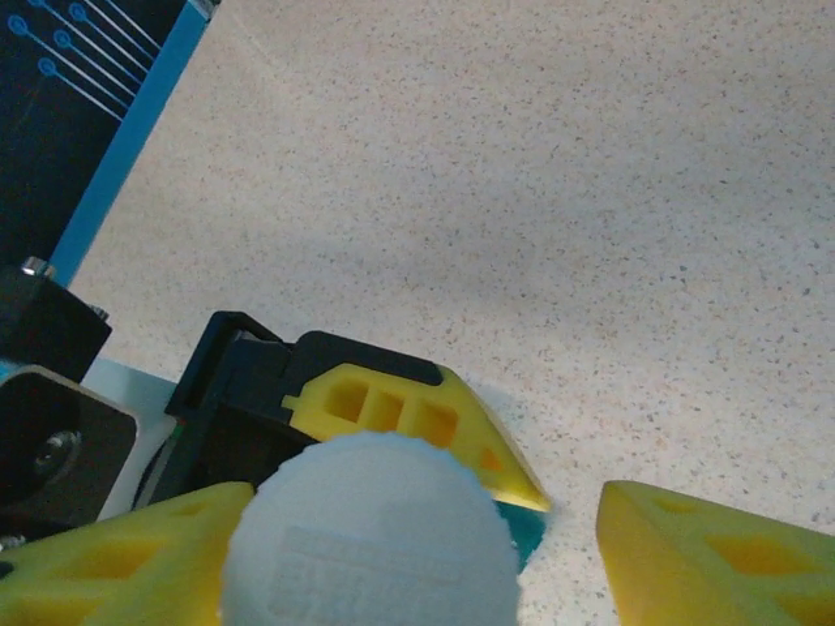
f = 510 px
**Question:** How far back from the lens is the ribbed cap at (373, 536)? Answer in mm. Format: JSON
**Answer:** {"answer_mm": 68}

**Question:** How much lateral travel brings the tool tip in line with the ribbed cap at (373, 536)? Answer in mm. Format: JSON Count right as positive.
**Answer:** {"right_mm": -7}

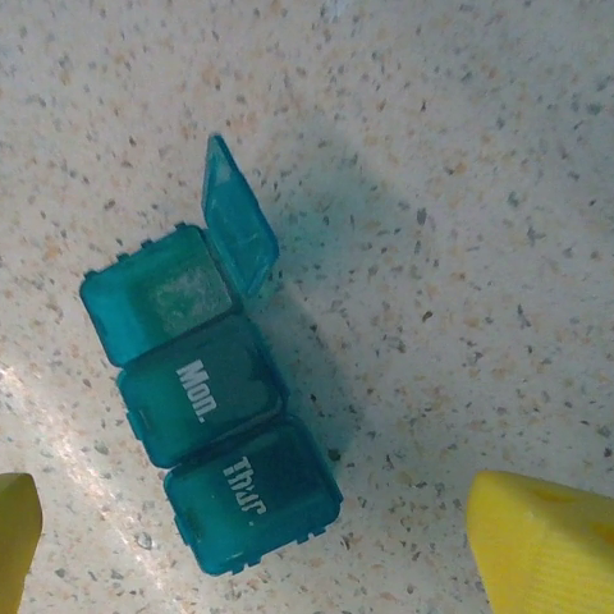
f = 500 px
**Question:** How far back from the lens is the pill box at (204, 422)? Answer in mm. Format: JSON
**Answer:** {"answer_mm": 127}

**Question:** How much lateral travel brings the tool tip in line with the pill box at (204, 422)? Answer in mm. Format: JSON Count right as positive.
**Answer:** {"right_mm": -12}

